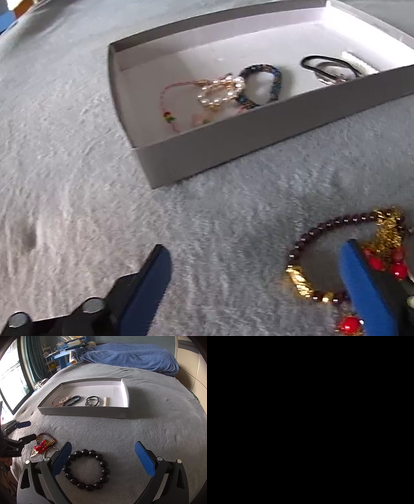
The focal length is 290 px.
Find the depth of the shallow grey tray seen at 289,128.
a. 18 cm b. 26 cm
a.
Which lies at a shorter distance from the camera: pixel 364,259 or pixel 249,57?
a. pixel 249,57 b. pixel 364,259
b.
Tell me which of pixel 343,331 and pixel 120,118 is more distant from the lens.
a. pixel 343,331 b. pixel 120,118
b.
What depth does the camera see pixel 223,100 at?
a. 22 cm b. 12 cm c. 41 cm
a.
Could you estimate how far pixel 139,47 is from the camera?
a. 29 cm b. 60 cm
a.
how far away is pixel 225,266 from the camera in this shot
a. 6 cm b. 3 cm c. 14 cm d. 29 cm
c.
